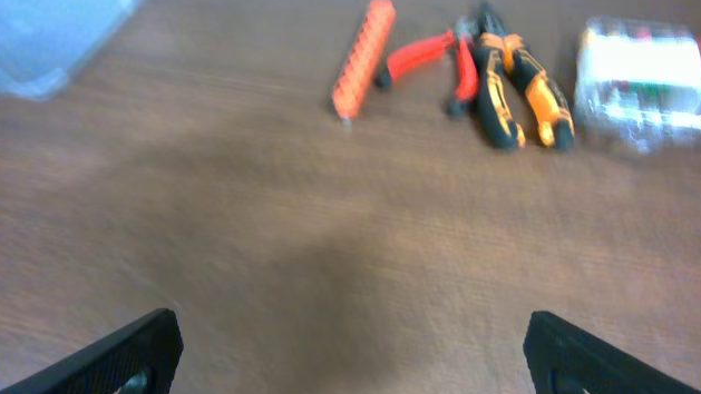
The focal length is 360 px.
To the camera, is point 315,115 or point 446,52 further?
point 446,52

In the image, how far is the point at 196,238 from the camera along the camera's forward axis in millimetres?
213

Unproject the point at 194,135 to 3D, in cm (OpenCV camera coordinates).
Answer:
(-11.1, -4.4, 25.5)

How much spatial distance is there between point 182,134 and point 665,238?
1.023ft

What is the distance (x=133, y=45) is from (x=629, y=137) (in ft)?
1.28

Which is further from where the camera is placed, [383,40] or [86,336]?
[383,40]

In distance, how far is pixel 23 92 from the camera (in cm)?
28.2

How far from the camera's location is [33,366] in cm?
17.8

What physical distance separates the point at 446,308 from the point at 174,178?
0.19m

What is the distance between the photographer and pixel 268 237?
212mm

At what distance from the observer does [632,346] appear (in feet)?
0.58

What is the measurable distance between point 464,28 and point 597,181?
16.1 cm

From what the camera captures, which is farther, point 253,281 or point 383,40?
point 383,40

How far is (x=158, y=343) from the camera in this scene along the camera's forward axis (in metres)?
0.09

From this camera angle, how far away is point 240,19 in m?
0.33

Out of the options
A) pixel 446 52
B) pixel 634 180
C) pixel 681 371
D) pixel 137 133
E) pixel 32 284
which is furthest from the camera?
pixel 446 52

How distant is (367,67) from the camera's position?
259mm

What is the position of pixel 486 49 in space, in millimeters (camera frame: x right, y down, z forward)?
(102, -110, 269)

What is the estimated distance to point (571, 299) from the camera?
0.19 m

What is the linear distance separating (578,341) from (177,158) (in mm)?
243

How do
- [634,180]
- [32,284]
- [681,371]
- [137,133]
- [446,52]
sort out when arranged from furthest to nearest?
[446,52] > [137,133] > [634,180] > [32,284] > [681,371]

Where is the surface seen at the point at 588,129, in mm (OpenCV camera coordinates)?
(165, -47, 248)

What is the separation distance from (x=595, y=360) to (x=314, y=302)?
5.57 inches
